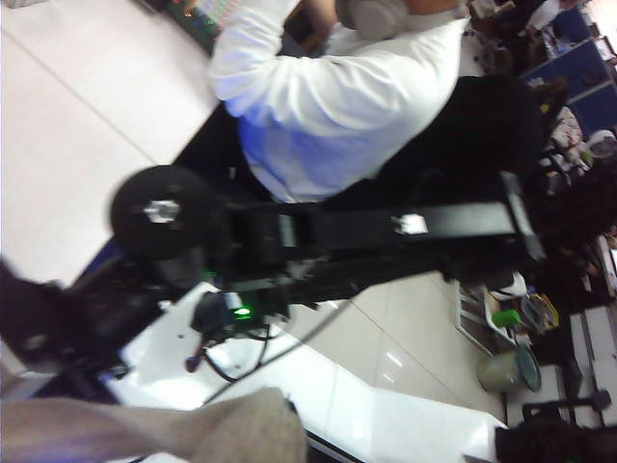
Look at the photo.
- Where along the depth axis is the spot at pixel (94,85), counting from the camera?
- 0.598m
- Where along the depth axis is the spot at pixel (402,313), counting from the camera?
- 2.698m
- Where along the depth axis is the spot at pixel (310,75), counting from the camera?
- 0.750m
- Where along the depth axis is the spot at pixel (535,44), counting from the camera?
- 4.581m
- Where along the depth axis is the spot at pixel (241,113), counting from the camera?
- 0.801m
